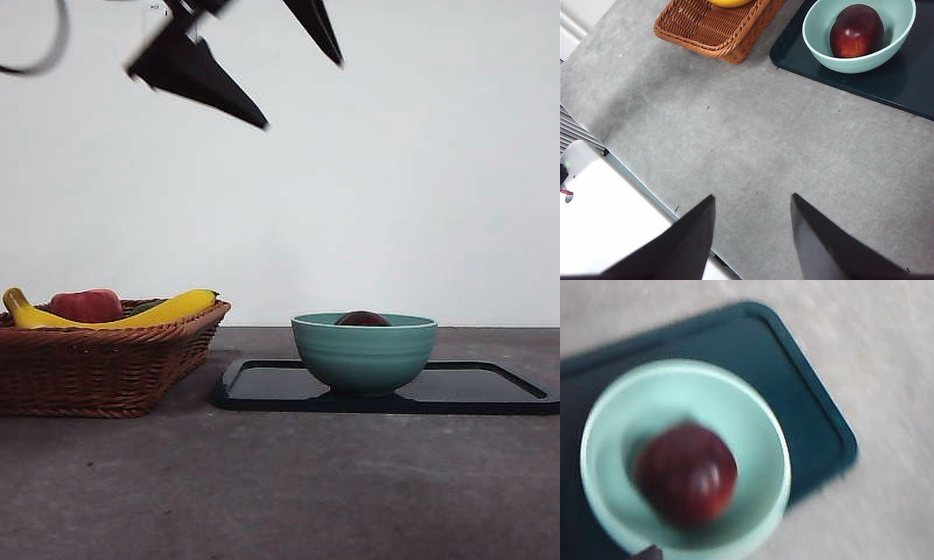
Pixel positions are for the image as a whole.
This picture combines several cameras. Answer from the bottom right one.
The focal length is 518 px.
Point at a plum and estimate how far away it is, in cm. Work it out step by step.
Position in the image: (688, 474)
Opposite edges: (652, 438), (724, 510)
Span in pixels = √((724 - 652)² + (510 - 438)²) = 102 px
Actual span ≈ 6.2 cm
Distance from the camera = focal length · actual span / span in pixels = 518 · 6.2 / 102 = 31.5 cm
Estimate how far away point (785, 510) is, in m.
0.38
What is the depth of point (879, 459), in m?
0.44
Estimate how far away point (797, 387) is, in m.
0.42
